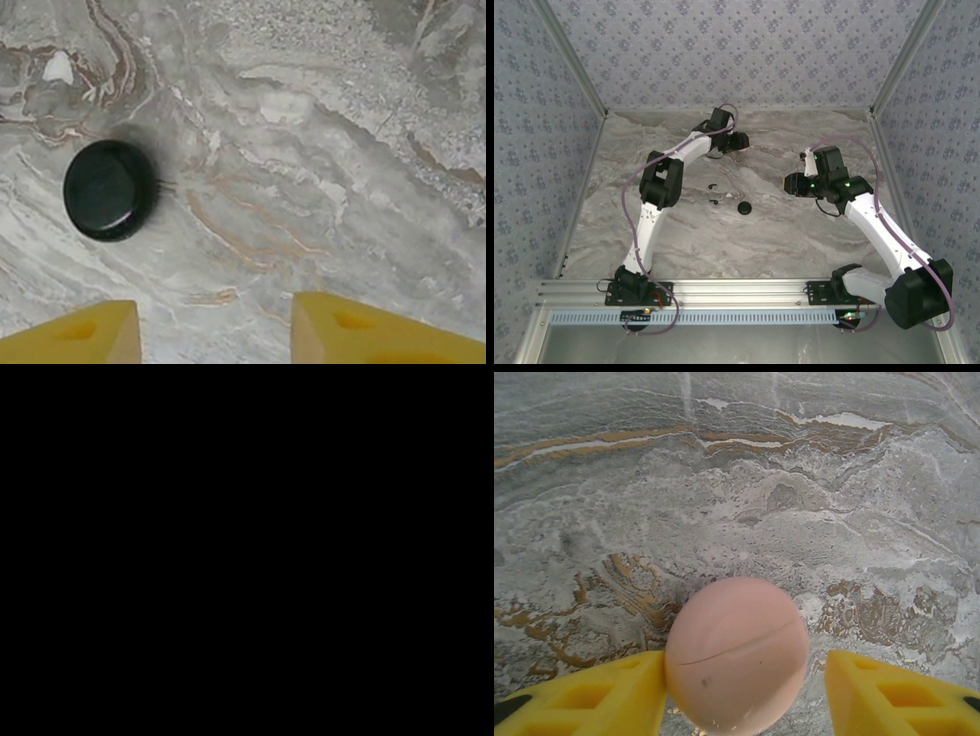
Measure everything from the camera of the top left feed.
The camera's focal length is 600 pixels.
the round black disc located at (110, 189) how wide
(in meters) My estimate is 0.047 metres.
